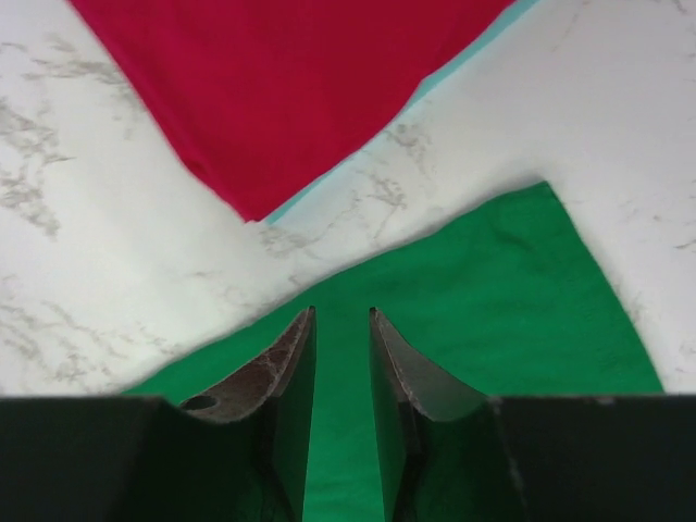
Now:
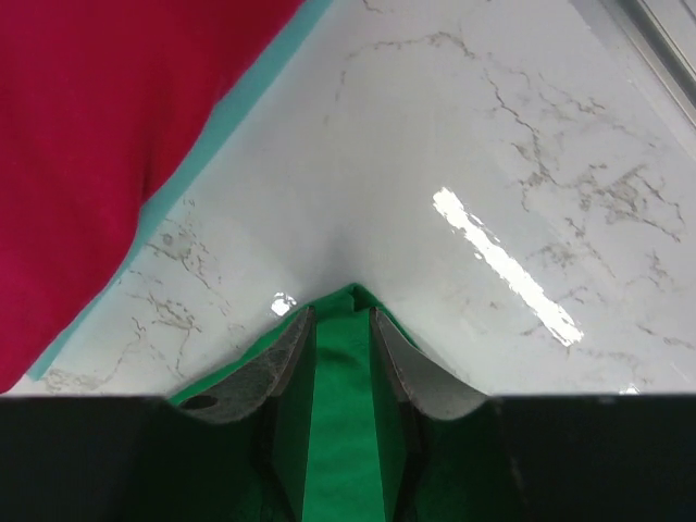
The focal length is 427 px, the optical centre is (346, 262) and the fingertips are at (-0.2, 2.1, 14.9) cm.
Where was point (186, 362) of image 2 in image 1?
[385, 234]
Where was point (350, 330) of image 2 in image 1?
[532, 222]
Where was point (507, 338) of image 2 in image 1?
[663, 249]
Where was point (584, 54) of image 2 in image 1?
out of view
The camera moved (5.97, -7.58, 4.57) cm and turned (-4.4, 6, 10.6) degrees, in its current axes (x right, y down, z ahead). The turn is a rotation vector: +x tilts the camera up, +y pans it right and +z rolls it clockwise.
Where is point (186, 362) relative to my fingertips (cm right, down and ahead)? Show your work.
Match in image 1: (385, 234)
Lens distortion: small
Corrected for the turn = (385, 234) rotated by (4.4, -6, -10.6) degrees = (332, 199)
Disparity in y = 199 - 362 = -163 px
Pixels from centre = 199 - 262 = -63 px
Depth = (focal length * move down - pixels from centre * move ahead) / disparity = (427 * (-7.58) - (-63) * 4.57) / (-163) = (-3236.66 - (-287.91)) / (-163) = -2948.75 / (-163) = 18.1 cm
Right of the camera = (x - centre x) * depth / focal length = (186 - 346) * 18.1 / 427 = -6.8 cm
Down from the camera = (y - centre y) * depth / focal length = (362 - 262) * 18.1 / 427 = 4.2 cm
Offset = (right, down, depth) - fingertips = (-6.8, 4.2, 18.1) - (-0.2, 2.1, 14.9) = (-6.6, 2.1, 3.2) cm
Is that point where the fingertips would close? no
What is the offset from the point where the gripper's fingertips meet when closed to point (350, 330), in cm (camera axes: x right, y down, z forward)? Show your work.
Match in image 1: (532, 222)
Lens distortion: small
Corrected for the turn = (532, 222) rotated by (4.4, -6, -10.6) degrees = (470, 162)
Disparity in y = 162 - 330 = -168 px
Pixels from centre = 162 - 262 = -100 px
Depth = (focal length * move down - pixels from centre * move ahead) / disparity = (427 * (-7.58) - (-100) * 4.57) / (-168) = (-3236.66 - (-457)) / (-168) = -2779.66 / (-168) = 16.5 cm
Right of the camera = (x - centre x) * depth / focal length = (350 - 346) * 16.5 / 427 = 0.2 cm
Down from the camera = (y - centre y) * depth / focal length = (330 - 262) * 16.5 / 427 = 2.6 cm
Offset = (right, down, depth) - fingertips = (0.2, 2.6, 16.5) - (-0.2, 2.1, 14.9) = (0.4, 0.5, 1.6) cm
Is that point where the fingertips would close? maybe
